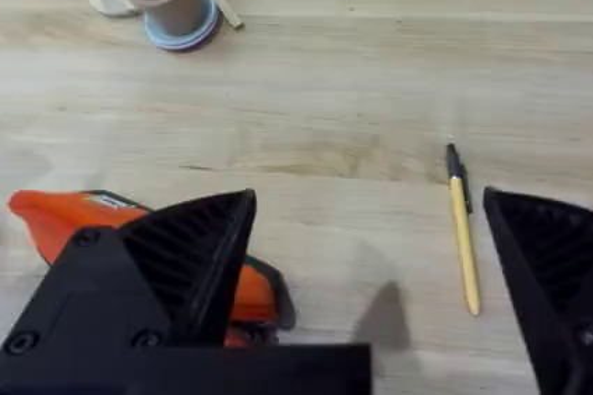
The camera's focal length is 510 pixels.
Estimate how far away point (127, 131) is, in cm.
51.0
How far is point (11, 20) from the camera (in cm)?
59.7
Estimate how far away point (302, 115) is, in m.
0.493
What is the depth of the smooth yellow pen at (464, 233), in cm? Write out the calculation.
Actual size ~ 14.6 cm
Edge pixels: (453, 143), (475, 315)
Apparent size = sqrt((475 - 453)**2 + (315 - 143)**2) = 173 px
Distance from the camera = focal length * actual size / apparent size = 510 * 14.6 / 173 = 43.0 cm
